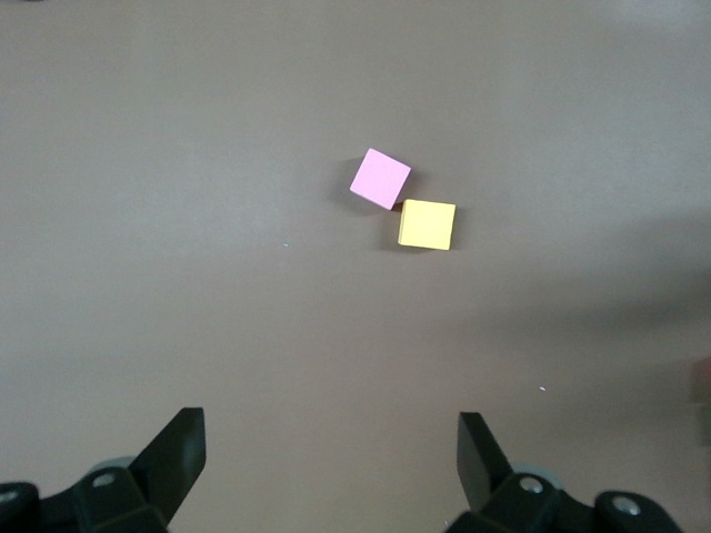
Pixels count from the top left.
What planar move lines the claw up with the pink block located at (381, 177), no forward motion?
1) 39 millimeters left, 148 millimeters down
2) 39 millimeters right, 148 millimeters down
3) 39 millimeters right, 148 millimeters up
4) 39 millimeters left, 148 millimeters up
Answer: 3) 39 millimeters right, 148 millimeters up
displacement to the yellow cube located at (426, 221), fingertip origin, gripper axes
1) 97 millimeters right, 92 millimeters down, 407 millimeters forward
2) 97 millimeters left, 92 millimeters up, 407 millimeters forward
3) 97 millimeters left, 92 millimeters down, 407 millimeters forward
4) 97 millimeters right, 92 millimeters up, 407 millimeters forward
Answer: 4) 97 millimeters right, 92 millimeters up, 407 millimeters forward
